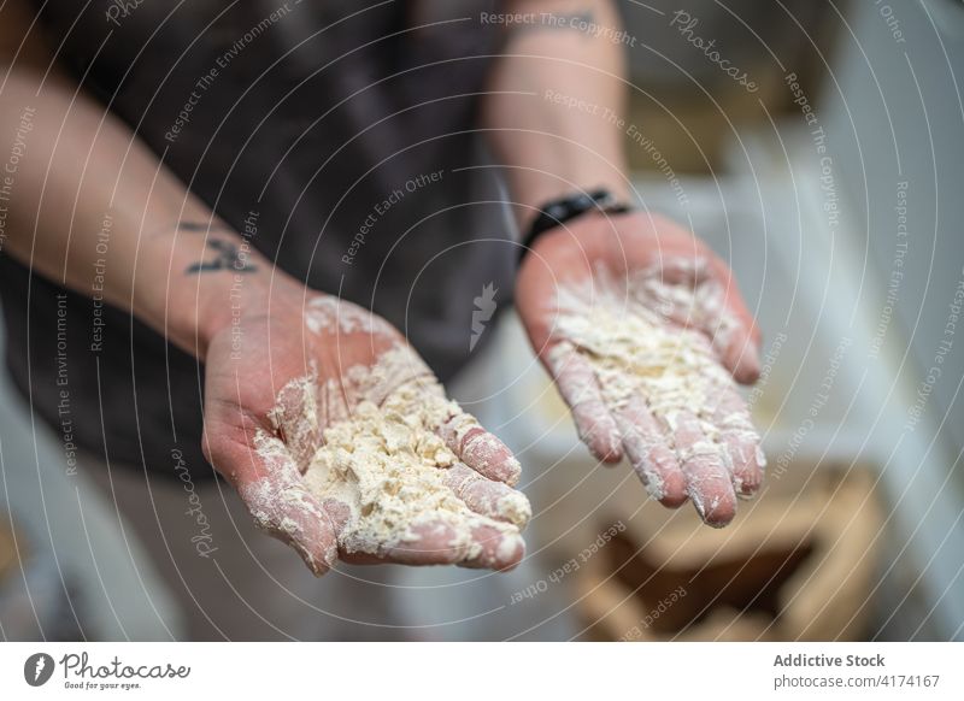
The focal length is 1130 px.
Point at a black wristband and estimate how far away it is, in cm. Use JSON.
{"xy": [570, 212], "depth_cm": 69.7}
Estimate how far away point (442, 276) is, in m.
0.755
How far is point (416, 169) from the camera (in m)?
0.707
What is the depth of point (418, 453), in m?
0.571
